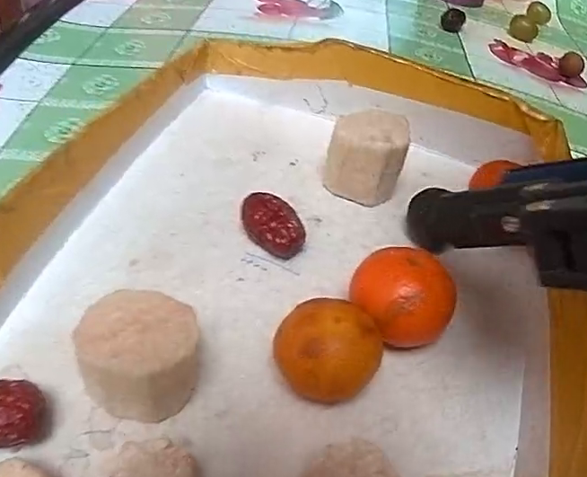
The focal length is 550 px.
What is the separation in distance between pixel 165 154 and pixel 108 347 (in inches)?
5.04

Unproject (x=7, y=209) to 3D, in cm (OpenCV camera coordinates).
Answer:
(-9.4, -1.3, 16.7)

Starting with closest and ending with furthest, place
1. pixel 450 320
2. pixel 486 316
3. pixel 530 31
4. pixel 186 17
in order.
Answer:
pixel 450 320, pixel 486 316, pixel 186 17, pixel 530 31

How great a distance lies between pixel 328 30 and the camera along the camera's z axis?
0.383m

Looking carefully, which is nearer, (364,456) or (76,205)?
(364,456)

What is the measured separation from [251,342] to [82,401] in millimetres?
60

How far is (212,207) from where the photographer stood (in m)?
0.228

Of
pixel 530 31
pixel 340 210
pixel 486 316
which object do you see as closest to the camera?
pixel 486 316

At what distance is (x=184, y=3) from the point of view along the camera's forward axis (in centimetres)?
40.3

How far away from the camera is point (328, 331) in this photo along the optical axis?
157mm

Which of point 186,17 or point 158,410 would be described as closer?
point 158,410

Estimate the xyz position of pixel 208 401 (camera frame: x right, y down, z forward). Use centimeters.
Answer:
(-2.7, 5.0, 16.4)

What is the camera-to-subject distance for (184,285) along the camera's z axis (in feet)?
0.646

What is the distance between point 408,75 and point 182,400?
0.185 metres

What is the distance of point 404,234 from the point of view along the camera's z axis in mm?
230

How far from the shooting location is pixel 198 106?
28.2 centimetres

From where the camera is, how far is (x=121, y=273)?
19.7cm

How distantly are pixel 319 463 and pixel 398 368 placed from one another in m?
0.053

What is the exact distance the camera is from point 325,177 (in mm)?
242

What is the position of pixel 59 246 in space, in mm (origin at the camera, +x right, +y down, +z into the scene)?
(-90, 0, 201)

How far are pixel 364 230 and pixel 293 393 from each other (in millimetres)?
84

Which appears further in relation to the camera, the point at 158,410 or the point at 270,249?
the point at 270,249
